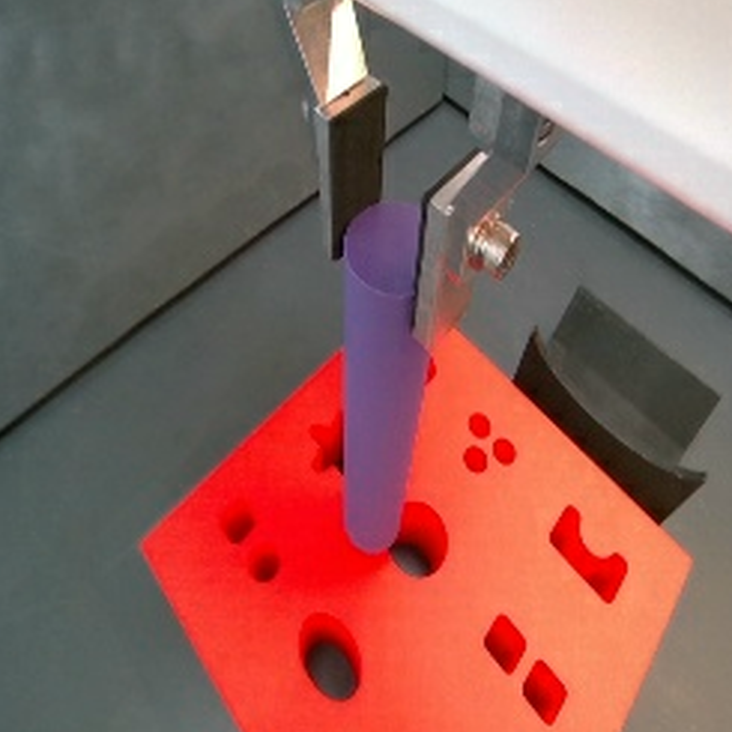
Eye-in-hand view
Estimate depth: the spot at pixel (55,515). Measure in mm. 319 mm
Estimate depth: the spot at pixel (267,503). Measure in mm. 279 mm
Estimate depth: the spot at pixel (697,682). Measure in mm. 291 mm
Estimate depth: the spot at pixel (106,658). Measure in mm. 281 mm
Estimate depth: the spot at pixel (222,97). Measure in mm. 420 mm
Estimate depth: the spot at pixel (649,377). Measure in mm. 369 mm
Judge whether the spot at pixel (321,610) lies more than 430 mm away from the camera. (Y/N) N
